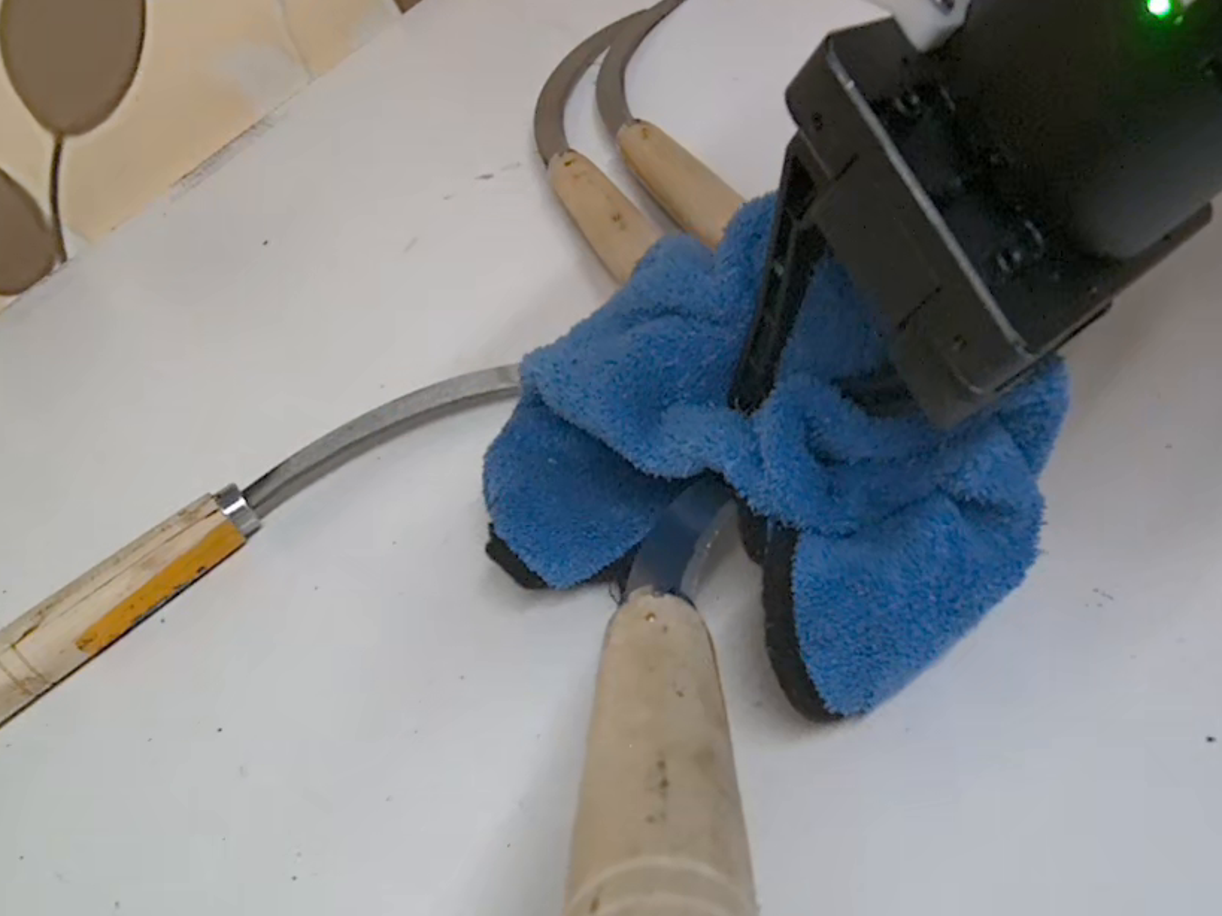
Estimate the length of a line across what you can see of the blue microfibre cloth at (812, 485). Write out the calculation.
Actual size: about 13.9 cm
Endpoints: (562, 339), (1002, 596)
Size in the image = sqrt((1002 - 562)^2 + (596 - 339)^2) = 510 px
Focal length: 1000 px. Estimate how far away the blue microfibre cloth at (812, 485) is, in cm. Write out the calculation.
Depth = focal length * actual size / size in the image = 1000 * 13.9 / 510 = 27.3 cm
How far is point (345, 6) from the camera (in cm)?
65.1
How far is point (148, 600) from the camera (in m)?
0.350
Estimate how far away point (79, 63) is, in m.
0.556
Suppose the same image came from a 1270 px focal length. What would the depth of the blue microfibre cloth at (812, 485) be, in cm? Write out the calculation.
Depth = focal length * actual size / size in the image = 1270 * 13.9 / 510 = 34.6 cm
